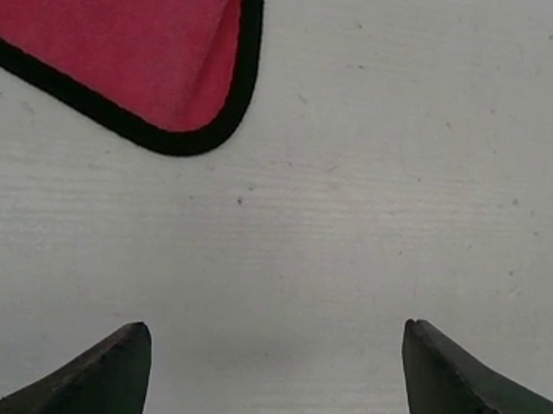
> Please estimate how far the point at (x=419, y=285) lies from the point at (x=355, y=267).
Options: 1.3 cm | 2.8 cm | 12.6 cm | 6.0 cm
2.8 cm
> Please estimate how far the point at (x=519, y=203) lies from the point at (x=396, y=72).
Options: 7.8 cm | 1.7 cm | 3.6 cm
7.8 cm
> Please estimate how far the point at (x=44, y=322) lies from the point at (x=119, y=155).
Options: 32.3 cm | 11.7 cm | 19.4 cm | 7.0 cm
7.0 cm
> Give me the range from the camera to the point at (x=267, y=278).
Options: 24.5 cm | 44.9 cm
24.5 cm
> Give me the range from the camera to the point at (x=396, y=72).
Options: 25.9 cm | 17.1 cm
25.9 cm
> Depth to the point at (x=44, y=322), please.
Options: 23.5 cm | 36.3 cm
23.5 cm
> Is the point at (x=119, y=155) in excess of 35 cm from the lens?
Options: Yes | No
No
